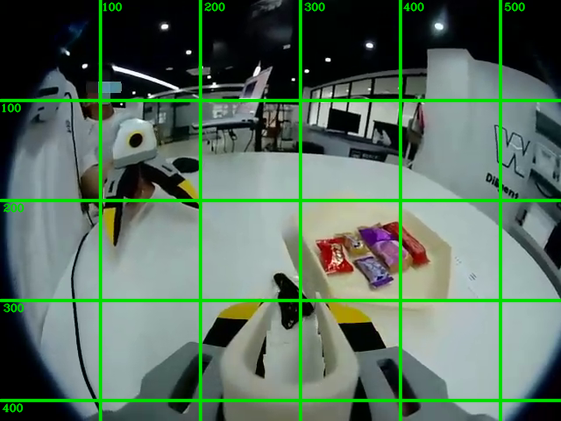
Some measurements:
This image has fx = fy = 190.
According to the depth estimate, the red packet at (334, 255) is 183 mm from the camera.
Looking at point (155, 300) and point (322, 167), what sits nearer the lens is point (155, 300).
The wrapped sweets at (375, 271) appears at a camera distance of 167 mm.
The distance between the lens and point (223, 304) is 138 mm.
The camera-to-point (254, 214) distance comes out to 274 mm.
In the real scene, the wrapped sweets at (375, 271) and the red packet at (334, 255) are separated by 46 mm, point to point.
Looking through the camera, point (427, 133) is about 1768 mm away.
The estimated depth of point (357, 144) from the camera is 2013 mm.
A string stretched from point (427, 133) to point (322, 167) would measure 2305 mm.
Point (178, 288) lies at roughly 141 mm from the camera.
